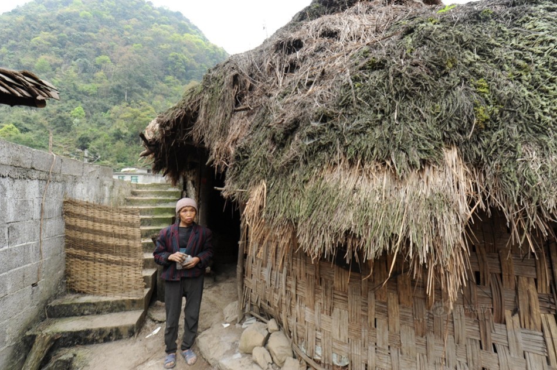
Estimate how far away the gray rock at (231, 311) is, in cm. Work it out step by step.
Endpoints: (231, 302), (231, 323)
True size ≈ 30.2 cm
Apparent size = 323 − 302 = 21 px
Focal length ≈ 240 px
Distance = focal length × true size ÷ apparent size = 240 × 30.2 ÷ 21 = 345.1 cm
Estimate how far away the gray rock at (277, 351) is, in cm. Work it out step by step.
Endpoints: (271, 332), (285, 360)
True size ≈ 33.5 cm
Apparent size = √((285 − 271)² + (360 − 332)²) = 31 px
Distance = focal length × true size ÷ apparent size = 240 × 33.5 ÷ 31 = 259.4 cm
